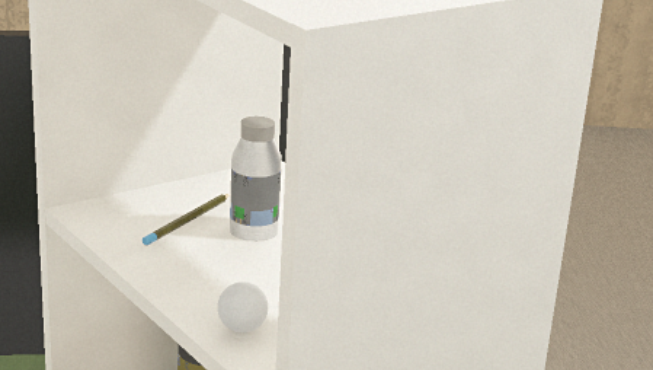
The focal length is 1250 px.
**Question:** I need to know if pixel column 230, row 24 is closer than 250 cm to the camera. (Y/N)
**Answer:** Y.

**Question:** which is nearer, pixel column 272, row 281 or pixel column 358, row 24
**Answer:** Pixel column 358, row 24.

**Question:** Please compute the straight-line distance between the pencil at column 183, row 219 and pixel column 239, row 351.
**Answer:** About 22.4 cm.

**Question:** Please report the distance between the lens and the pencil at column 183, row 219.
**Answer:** About 114.3 cm.

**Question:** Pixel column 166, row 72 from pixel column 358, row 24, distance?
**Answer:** About 44.4 cm.

